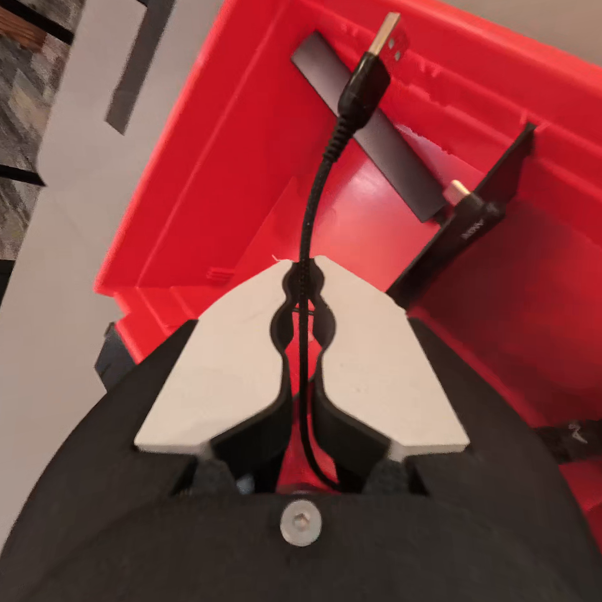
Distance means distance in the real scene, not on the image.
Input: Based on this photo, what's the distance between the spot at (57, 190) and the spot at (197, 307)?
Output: 37 centimeters
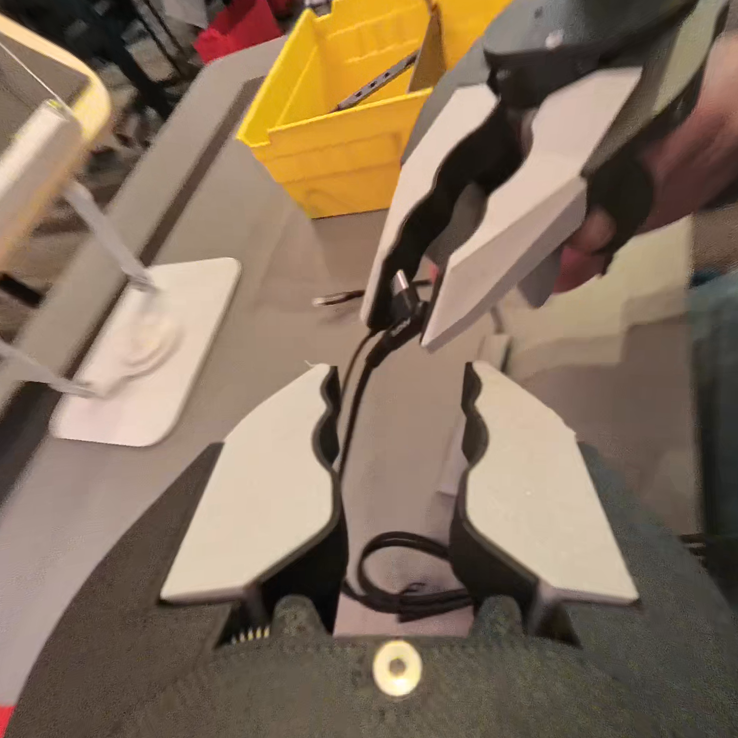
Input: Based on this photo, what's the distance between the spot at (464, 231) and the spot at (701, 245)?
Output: 120 centimeters
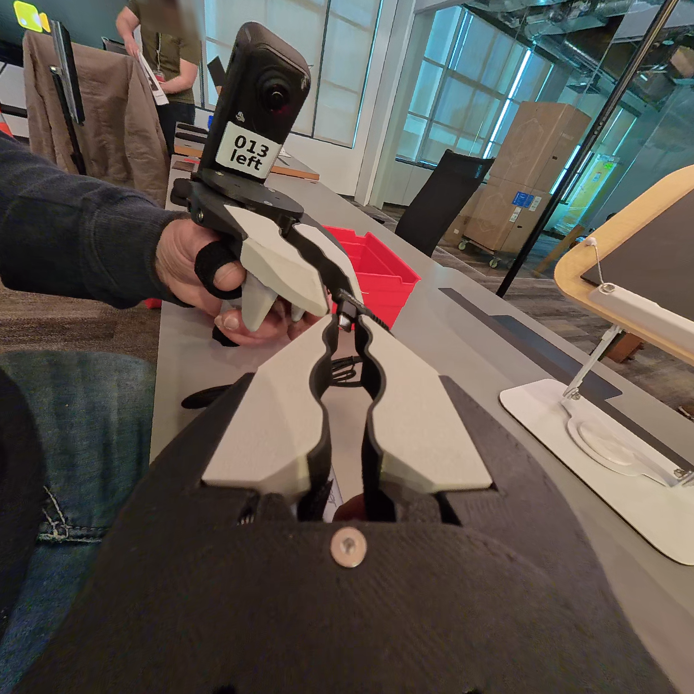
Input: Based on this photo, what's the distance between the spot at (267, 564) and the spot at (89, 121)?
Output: 228 centimeters
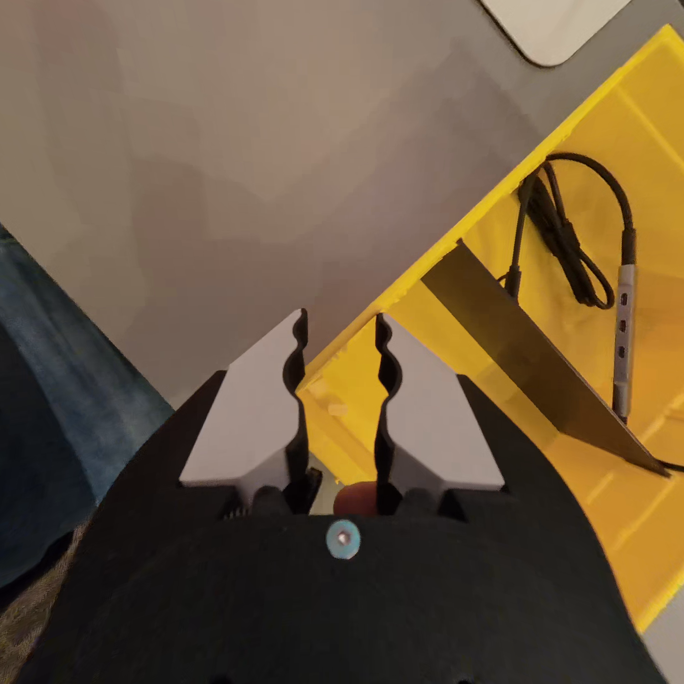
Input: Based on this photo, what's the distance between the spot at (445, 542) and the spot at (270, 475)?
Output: 4 centimeters
